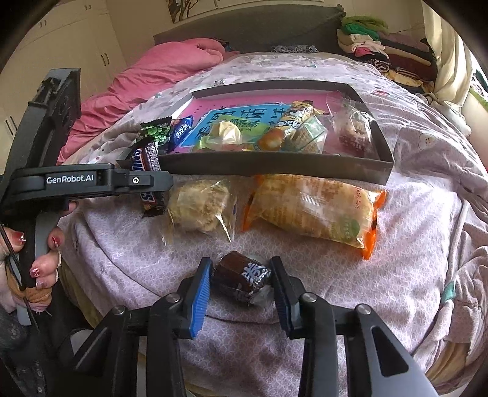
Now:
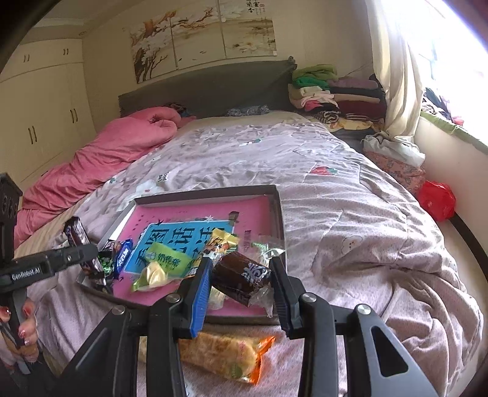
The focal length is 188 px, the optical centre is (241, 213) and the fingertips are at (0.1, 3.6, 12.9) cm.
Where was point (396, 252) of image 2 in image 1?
[461, 167]
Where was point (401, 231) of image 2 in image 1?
[463, 152]
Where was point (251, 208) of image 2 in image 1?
[325, 99]
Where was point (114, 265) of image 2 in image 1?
[171, 135]
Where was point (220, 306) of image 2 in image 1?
[321, 149]
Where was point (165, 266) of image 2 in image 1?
[240, 127]
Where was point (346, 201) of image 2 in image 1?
[412, 114]
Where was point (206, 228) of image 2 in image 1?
[280, 109]
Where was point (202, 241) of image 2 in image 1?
[277, 116]
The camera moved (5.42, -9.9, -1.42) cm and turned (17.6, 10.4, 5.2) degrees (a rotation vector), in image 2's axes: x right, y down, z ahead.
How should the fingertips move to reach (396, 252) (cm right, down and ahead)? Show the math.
Match in image 1: (461, 167)
Lens distortion: too large to triangulate
Depth: about 18.8 cm
Right of the camera: about 21.3 cm
Down from the camera: about 5.3 cm
Offset = (right, down, depth) - fingertips = (21.3, 5.3, 18.8) - (0.1, 3.6, 12.9) = (21.2, 1.7, 5.9) cm
Is that point where the fingertips would close? no
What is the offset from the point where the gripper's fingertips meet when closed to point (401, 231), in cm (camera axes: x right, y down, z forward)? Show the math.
Match in image 1: (463, 152)
Lens distortion: too large to triangulate
Depth: about 19.9 cm
Right of the camera: about 23.4 cm
Down from the camera: about 2.7 cm
Offset = (right, down, depth) - fingertips = (23.4, 2.7, 19.9) - (0.1, 3.6, 12.9) = (23.3, -0.9, 7.0) cm
Is that point where the fingertips would close? no
